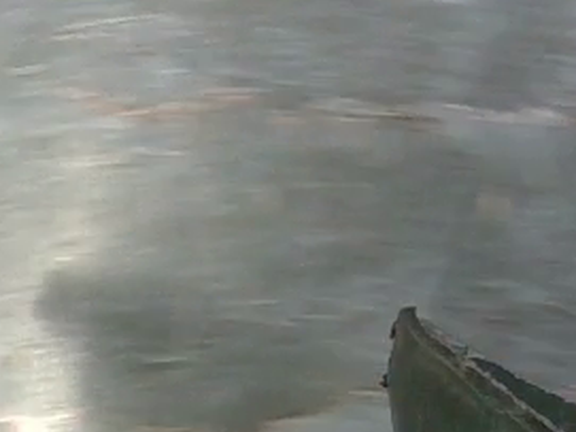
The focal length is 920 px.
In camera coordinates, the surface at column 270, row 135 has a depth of 6.6 inches.
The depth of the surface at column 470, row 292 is 6.5 inches.
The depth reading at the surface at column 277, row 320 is 6.7 inches.
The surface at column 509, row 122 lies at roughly 6.4 inches from the camera.
